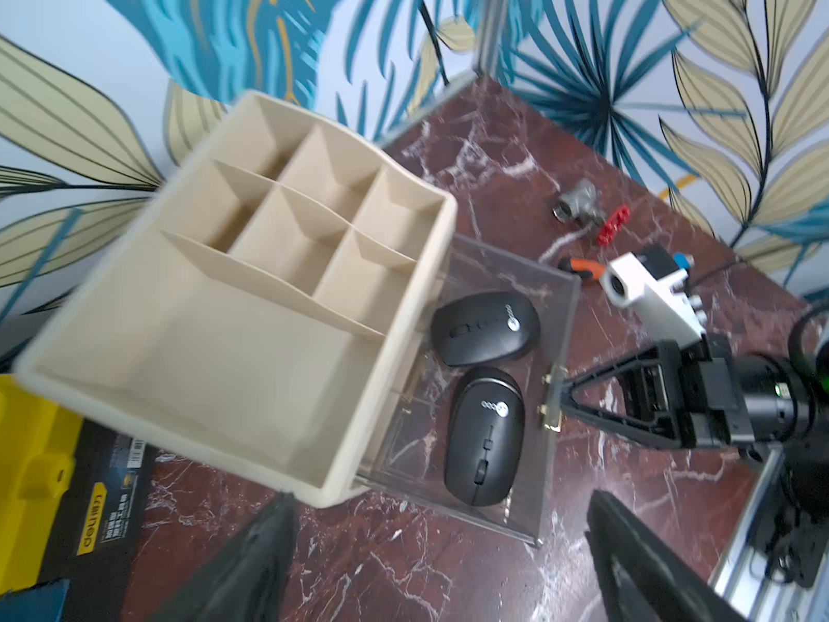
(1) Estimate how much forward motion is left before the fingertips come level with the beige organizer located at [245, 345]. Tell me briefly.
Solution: Close to 13.3 cm.
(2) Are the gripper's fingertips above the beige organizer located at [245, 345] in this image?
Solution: No.
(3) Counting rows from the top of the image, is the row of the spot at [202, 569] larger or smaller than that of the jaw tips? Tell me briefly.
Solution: The row number is larger for the spot at [202, 569].
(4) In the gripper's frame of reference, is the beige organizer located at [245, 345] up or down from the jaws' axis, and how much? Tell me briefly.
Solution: Shift 3.6 cm down.
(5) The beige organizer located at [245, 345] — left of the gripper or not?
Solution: yes
